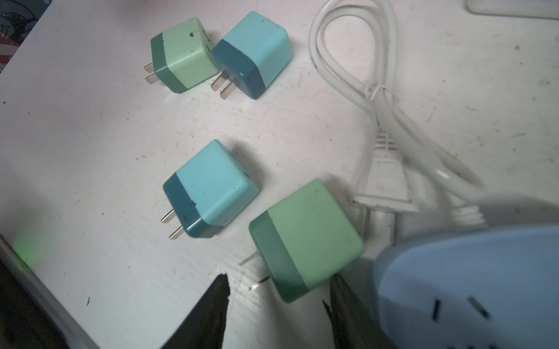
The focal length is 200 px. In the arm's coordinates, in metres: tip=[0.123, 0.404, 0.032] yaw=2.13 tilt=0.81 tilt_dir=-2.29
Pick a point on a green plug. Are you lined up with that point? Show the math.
Green plug: at (305, 238)
Going straight down, the gripper lands at: (276, 283)
Gap right in the picture ~ 0.015 m
Gap up in the picture ~ 0.019 m
Picture right, in the arm's axes = (cos(yaw), sin(yaw)) = (cos(2.13), sin(2.13)) = (-0.531, 0.848)
Picture up, in the arm's axes = (-sin(yaw), cos(yaw)) = (-0.848, -0.531)
Move = gap right * picture right + gap up * picture up = 0.015 * (-0.531, 0.848) + 0.019 * (-0.848, -0.531) = (-0.024, 0.003) m
Target = tip + move = (0.123, 0.404) + (-0.024, 0.003) = (0.099, 0.407) m
Length of the move = sqrt((-0.024)**2 + 0.003**2) = 0.024 m
Lined up (within 0.02 m)? 0.024 >= 0.02, so no
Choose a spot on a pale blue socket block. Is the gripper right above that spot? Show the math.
Pale blue socket block: at (469, 287)
Going straight down, the gripper lands at: (276, 283)
Gap right in the picture ~ 0.078 m
Gap up in the picture ~ 0.002 m
Picture right, in the arm's axes = (cos(yaw), sin(yaw)) = (cos(2.13), sin(2.13)) = (-0.531, 0.848)
Picture up, in the arm's axes = (-sin(yaw), cos(yaw)) = (-0.848, -0.531)
Move = gap right * picture right + gap up * picture up = 0.078 * (-0.531, 0.848) + 0.002 * (-0.848, -0.531) = (-0.043, 0.065) m
Target = tip + move = (0.123, 0.404) + (-0.043, 0.065) = (0.080, 0.469) m
Length of the move = sqrt((-0.043)**2 + 0.065**2) = 0.078 m
Lined up (within 0.02 m)? 0.078 >= 0.02, so no
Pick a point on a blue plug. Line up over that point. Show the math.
Blue plug: at (212, 187)
Going straight down, the gripper lands at: (276, 283)
Gap right in the picture ~ -0.037 m
Gap up in the picture ~ 0.046 m
Picture right, in the arm's axes = (cos(yaw), sin(yaw)) = (cos(2.13), sin(2.13)) = (-0.531, 0.848)
Picture up, in the arm's axes = (-sin(yaw), cos(yaw)) = (-0.848, -0.531)
Move = gap right * picture right + gap up * picture up = -0.037 * (-0.531, 0.848) + 0.046 * (-0.848, -0.531) = (-0.019, -0.056) m
Target = tip + move = (0.123, 0.404) + (-0.019, -0.056) = (0.104, 0.348) m
Length of the move = sqrt((-0.019)**2 + (-0.056)**2) = 0.059 m
Lined up already (within 0.02 m)? 0.059 >= 0.02, so no
